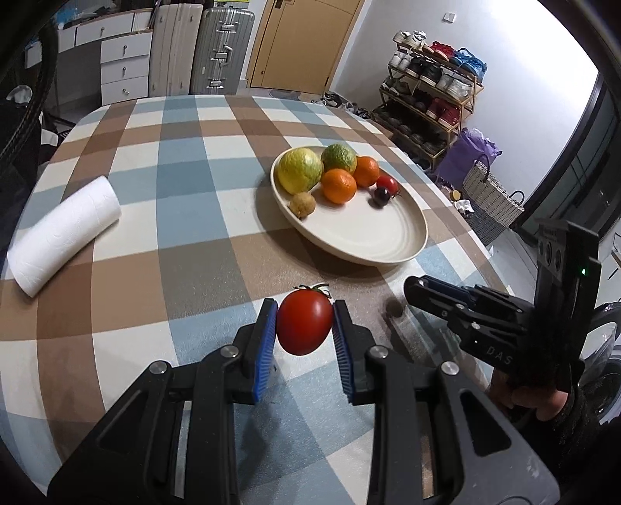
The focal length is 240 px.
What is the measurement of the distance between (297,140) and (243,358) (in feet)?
1.18

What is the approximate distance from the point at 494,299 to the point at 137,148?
45.3 cm

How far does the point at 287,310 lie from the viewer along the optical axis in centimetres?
11.2

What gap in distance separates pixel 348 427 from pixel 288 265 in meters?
0.14

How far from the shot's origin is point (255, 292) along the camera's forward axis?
182mm

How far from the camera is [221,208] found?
225 millimetres

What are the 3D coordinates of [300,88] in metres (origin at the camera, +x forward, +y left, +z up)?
(2.133, 0.045, 1.630)

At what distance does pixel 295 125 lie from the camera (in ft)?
1.34

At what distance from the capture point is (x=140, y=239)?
174mm

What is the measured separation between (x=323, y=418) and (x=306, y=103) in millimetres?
618

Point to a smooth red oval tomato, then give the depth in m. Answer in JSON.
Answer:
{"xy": [304, 327], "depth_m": 0.107}

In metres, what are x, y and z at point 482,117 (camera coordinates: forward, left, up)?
(1.122, -1.222, 0.867)

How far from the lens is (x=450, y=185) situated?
922 mm

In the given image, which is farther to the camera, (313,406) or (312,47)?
(312,47)

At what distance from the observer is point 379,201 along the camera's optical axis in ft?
0.96

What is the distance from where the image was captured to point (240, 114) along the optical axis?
38.6cm

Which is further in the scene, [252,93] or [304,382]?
[252,93]

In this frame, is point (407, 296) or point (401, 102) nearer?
point (407, 296)
